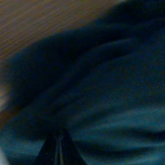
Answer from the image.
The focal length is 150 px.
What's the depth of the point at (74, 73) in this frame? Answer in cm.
Roughly 10.8 cm.

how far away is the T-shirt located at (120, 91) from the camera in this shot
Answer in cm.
Roughly 12.3 cm.

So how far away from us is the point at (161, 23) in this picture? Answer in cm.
Roughly 13.2 cm.

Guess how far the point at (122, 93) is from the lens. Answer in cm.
Roughly 12.4 cm.

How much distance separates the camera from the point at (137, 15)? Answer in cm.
Roughly 12.8 cm.

